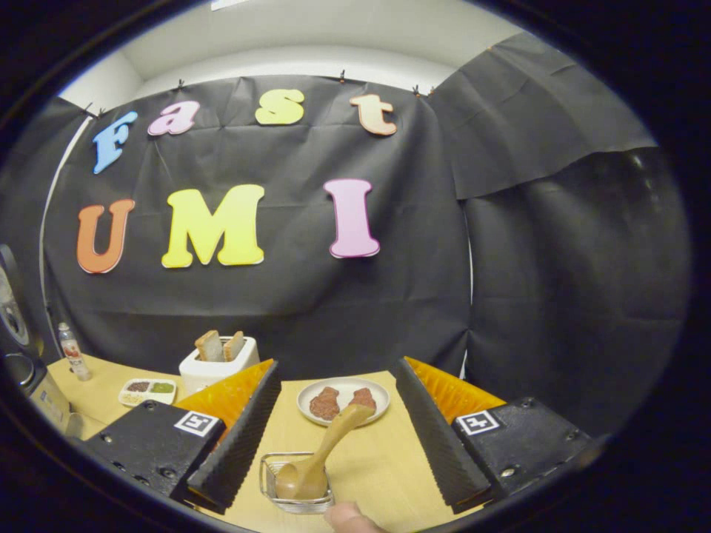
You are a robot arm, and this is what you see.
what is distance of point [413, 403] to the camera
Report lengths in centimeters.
10.8cm
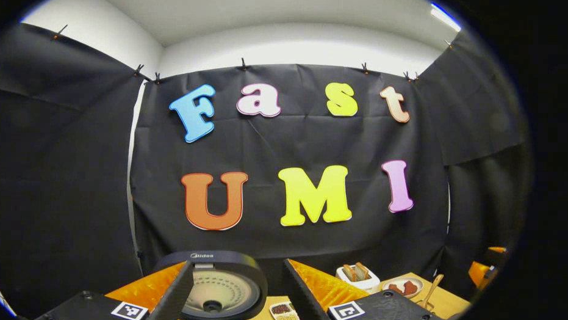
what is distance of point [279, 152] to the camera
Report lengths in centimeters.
87.8cm
